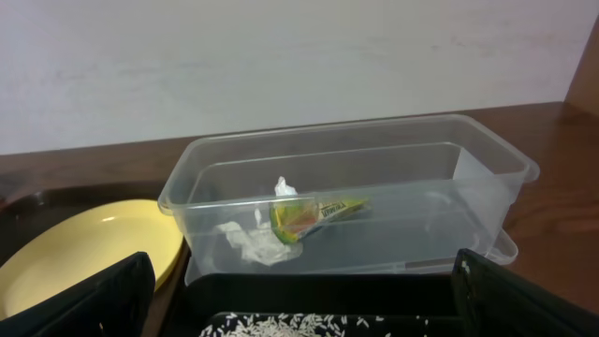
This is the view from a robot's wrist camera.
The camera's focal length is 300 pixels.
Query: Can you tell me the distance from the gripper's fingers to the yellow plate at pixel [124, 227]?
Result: 36.4 cm.
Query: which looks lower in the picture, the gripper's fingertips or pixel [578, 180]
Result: The gripper's fingertips.
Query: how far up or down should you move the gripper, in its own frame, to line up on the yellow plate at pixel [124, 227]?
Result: 15.8 cm down.
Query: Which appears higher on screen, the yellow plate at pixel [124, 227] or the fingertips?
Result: The yellow plate at pixel [124, 227].
